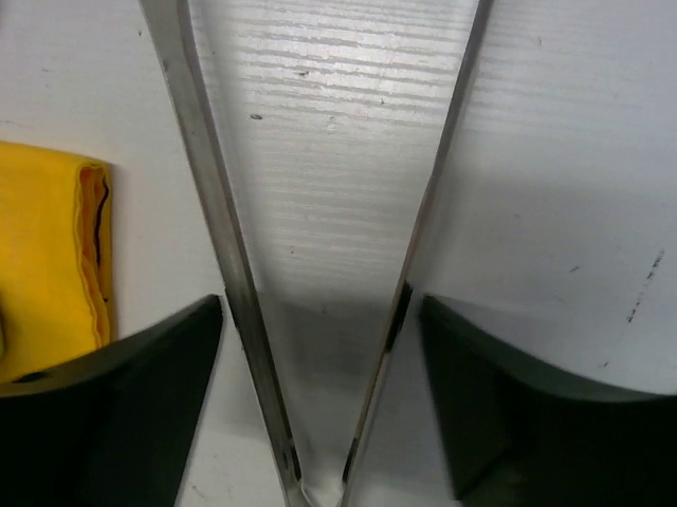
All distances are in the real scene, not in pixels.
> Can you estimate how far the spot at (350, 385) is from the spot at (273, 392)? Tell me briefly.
I get 33 mm.
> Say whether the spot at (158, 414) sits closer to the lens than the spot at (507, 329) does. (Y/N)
Y
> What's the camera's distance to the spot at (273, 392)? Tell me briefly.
Looks like 172 mm.
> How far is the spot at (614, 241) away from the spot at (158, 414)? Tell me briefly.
Around 144 mm, point to point.
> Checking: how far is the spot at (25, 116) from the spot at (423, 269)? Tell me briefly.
Straight line: 164 mm.
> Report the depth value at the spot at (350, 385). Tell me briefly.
Somewhere near 165 mm.
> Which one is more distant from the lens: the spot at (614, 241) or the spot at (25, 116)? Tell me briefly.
The spot at (25, 116), I'd say.
